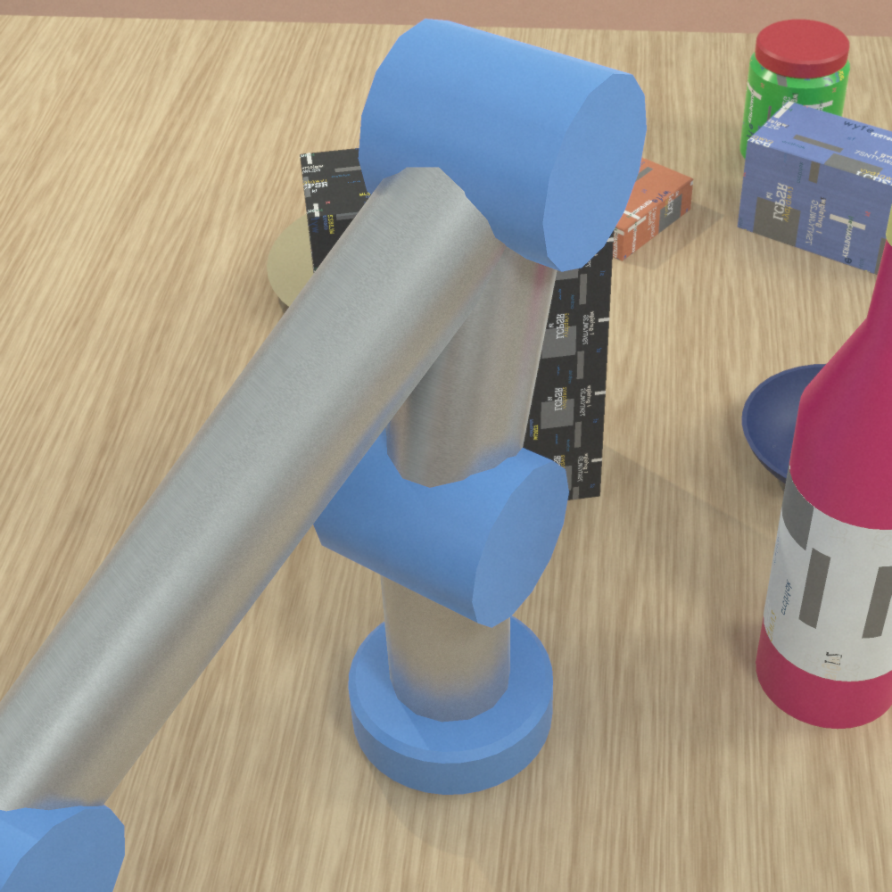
Compute the depth of the spot at (98, 214) in camera coordinates.
Answer:
around 115.7 cm
Is the distance from the camera to the spot at (826, 526) greater than the distance to the spot at (664, 12)?
Answer:
nope
Could you estimate how far the spot at (612, 367) is from the camera?
Answer:
around 100.1 cm
I want to know how far the spot at (392, 66) is from the camera.
Answer:
around 59.0 cm
Is the spot at (173, 891) or is the spot at (623, 256) the farther one from the camera?
Answer:
the spot at (623, 256)
